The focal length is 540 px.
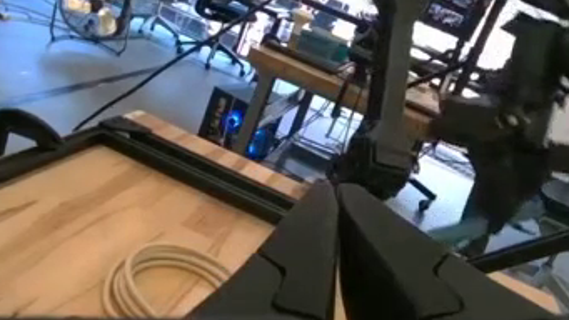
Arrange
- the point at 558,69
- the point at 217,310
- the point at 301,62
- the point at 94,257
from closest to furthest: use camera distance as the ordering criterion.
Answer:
the point at 217,310 < the point at 558,69 < the point at 94,257 < the point at 301,62

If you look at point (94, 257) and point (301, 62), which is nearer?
point (94, 257)

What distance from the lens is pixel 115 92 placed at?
359.9cm

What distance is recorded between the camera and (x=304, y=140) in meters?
3.178

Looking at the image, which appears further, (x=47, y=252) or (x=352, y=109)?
(x=352, y=109)

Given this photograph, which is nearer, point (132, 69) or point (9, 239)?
point (9, 239)

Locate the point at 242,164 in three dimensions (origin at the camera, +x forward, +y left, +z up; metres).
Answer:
(0.914, 0.070, -0.006)

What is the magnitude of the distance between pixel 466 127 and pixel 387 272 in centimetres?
49.1

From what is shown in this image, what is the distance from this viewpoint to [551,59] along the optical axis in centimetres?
49.2

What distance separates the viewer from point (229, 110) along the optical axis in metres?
2.735

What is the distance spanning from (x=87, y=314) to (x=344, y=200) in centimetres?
43.7

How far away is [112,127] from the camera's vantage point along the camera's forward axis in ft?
2.652

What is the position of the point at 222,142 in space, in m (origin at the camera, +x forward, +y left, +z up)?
(2.664, 0.303, 0.090)

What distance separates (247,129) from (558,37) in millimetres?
1690

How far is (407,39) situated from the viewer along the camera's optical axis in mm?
708

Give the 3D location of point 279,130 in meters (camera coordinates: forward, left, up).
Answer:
(3.116, 0.029, 0.172)

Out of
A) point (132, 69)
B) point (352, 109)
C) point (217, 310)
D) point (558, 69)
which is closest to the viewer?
point (217, 310)

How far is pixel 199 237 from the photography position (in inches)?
25.94

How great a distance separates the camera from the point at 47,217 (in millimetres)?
582

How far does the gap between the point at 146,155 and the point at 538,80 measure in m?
0.529

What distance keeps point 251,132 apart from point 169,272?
5.137 feet

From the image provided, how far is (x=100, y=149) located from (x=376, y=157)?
38.9 centimetres

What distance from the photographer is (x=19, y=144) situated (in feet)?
2.287
